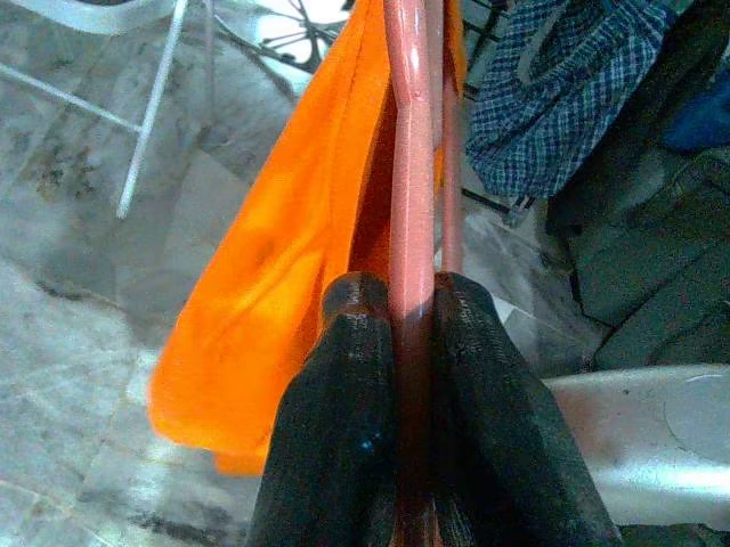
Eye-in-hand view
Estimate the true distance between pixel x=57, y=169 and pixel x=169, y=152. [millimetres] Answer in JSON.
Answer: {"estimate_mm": 238}
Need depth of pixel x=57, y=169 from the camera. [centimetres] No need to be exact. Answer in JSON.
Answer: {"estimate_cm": 96}
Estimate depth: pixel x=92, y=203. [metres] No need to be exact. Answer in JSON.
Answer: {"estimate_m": 0.93}
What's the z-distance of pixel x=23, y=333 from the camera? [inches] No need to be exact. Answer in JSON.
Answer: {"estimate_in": 29}
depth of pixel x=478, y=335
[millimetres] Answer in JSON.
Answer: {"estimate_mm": 69}
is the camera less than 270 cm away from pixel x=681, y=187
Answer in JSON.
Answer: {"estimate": true}
